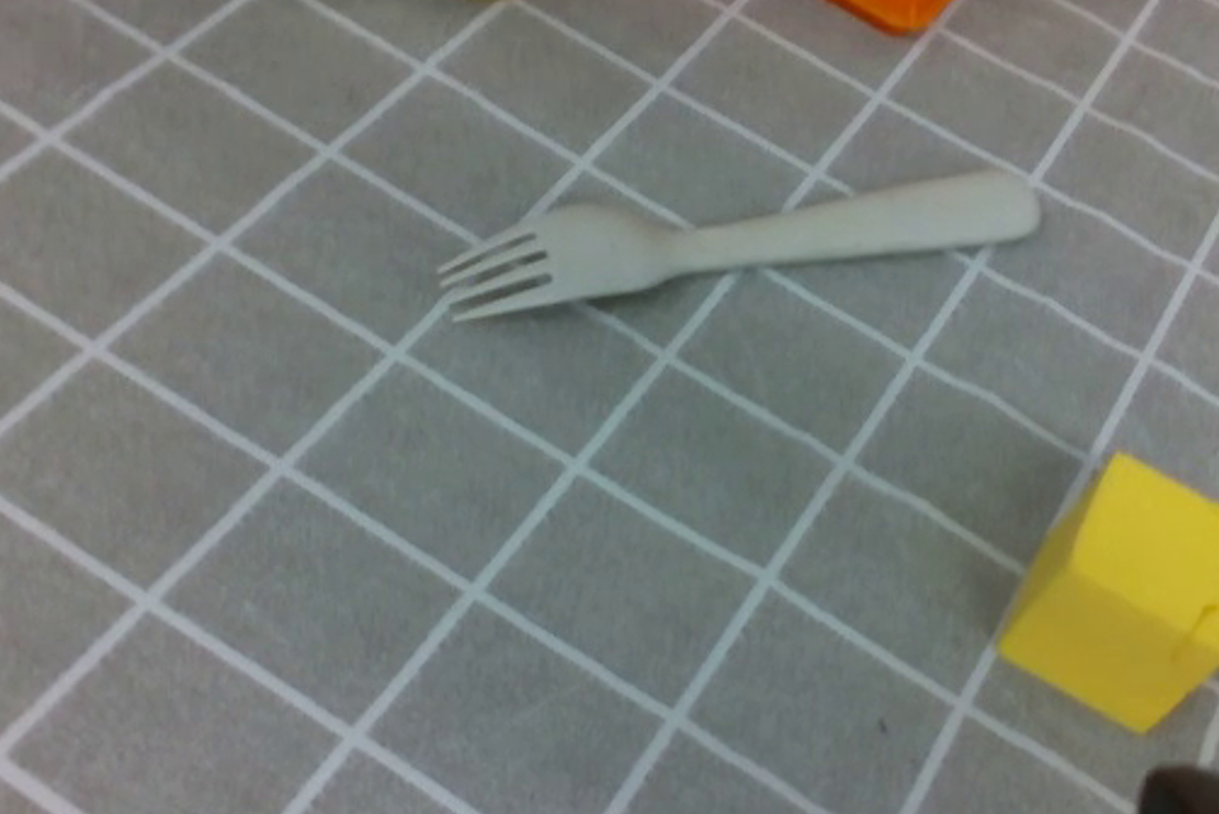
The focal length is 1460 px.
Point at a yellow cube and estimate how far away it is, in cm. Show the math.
Location: (1135, 591)
Edge pixels: (1086, 702), (1191, 491)
Size in pixels = √((1191 - 1086)² + (702 - 491)²) = 236 px
Actual size ≈ 4.9 cm
Distance from the camera = focal length · actual size / size in pixels = 1460 · 4.9 / 236 = 30.3 cm
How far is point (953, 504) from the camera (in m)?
0.330
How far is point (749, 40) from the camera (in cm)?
40.1
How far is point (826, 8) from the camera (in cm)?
41.5
